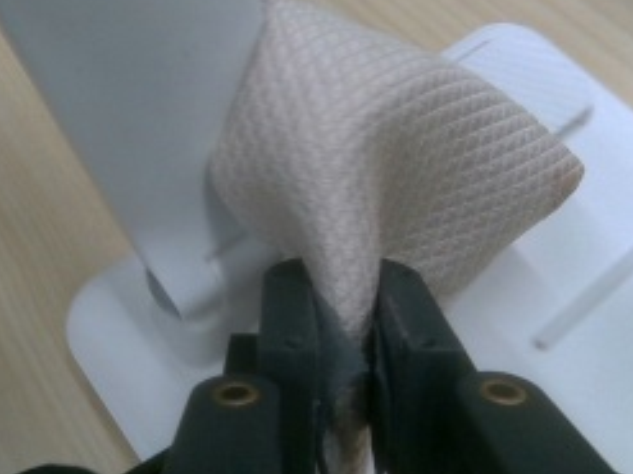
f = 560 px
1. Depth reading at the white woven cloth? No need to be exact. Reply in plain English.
That's 89 millimetres.
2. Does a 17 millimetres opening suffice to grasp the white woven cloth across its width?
No.
